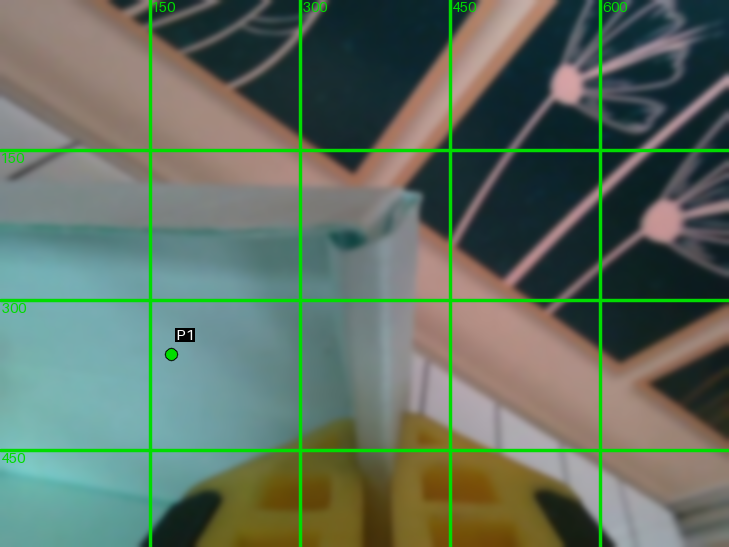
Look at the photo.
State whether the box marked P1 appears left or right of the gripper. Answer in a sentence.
The box marked P1 is positioned to the gripper's left.
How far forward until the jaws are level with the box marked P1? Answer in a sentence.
Moving straight along its axis, the tool tip reaches the level of the box marked P1 after 4.9 centimeters.
